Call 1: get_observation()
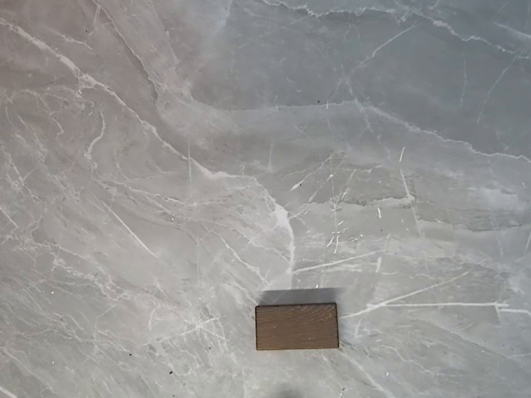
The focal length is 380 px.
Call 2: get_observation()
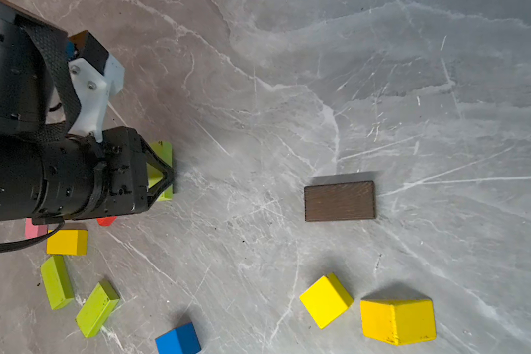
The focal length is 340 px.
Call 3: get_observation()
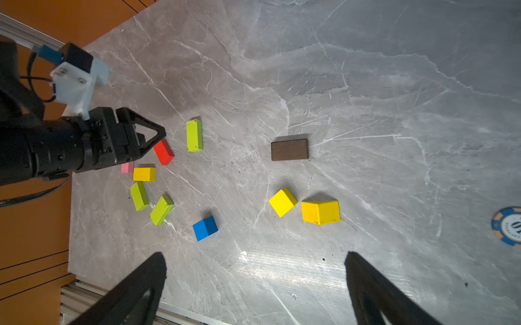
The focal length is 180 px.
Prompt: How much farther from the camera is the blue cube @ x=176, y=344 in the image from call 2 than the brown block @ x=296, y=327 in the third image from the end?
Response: 57 mm

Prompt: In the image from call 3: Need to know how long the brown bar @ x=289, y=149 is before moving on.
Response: about 60 mm

